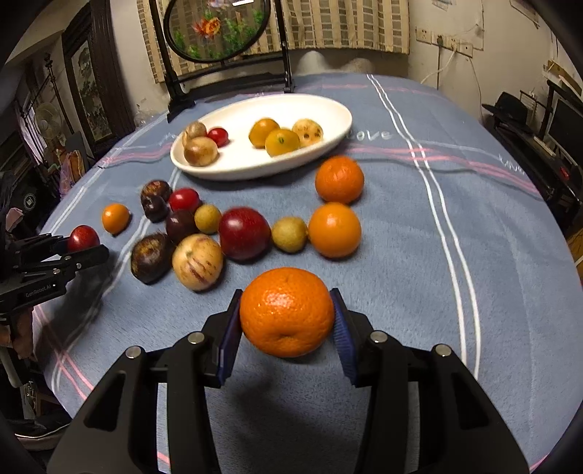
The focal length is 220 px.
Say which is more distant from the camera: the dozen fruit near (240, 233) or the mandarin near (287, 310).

dozen fruit

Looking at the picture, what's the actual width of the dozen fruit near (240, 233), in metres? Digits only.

0.037

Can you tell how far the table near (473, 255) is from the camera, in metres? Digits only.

0.138

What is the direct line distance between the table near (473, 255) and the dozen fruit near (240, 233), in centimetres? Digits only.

18.7

